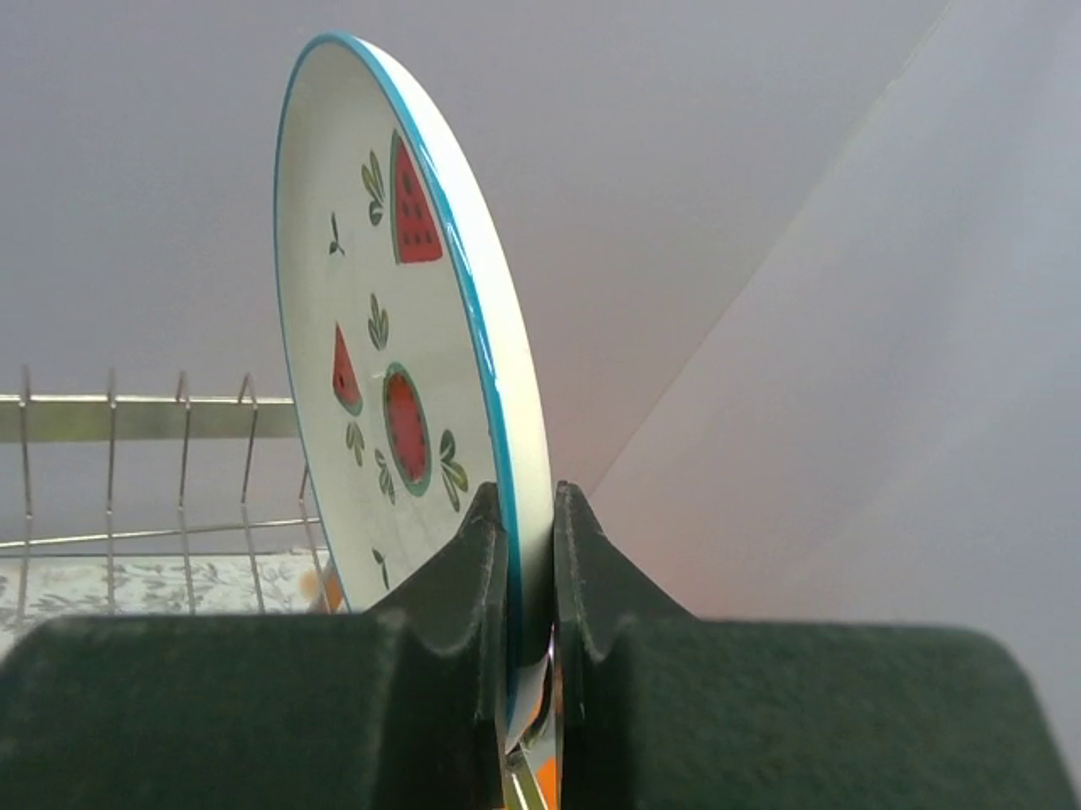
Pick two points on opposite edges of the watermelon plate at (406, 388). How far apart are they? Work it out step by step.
Physical span: about 3.7 cm
Edges: (393, 370), (419, 487)
Span in pixels = sqrt((419 - 393)^2 + (487 - 370)^2) = 120 px
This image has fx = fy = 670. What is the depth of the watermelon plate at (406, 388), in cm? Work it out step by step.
Depth = focal length * physical span / span in pixels = 670 * 3.7 / 120 = 20.7 cm
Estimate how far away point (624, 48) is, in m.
0.449
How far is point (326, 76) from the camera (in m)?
0.181
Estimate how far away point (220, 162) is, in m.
0.427
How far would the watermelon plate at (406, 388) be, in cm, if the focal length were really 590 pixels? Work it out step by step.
Depth = focal length * physical span / span in pixels = 590 * 3.7 / 120 = 18.2 cm
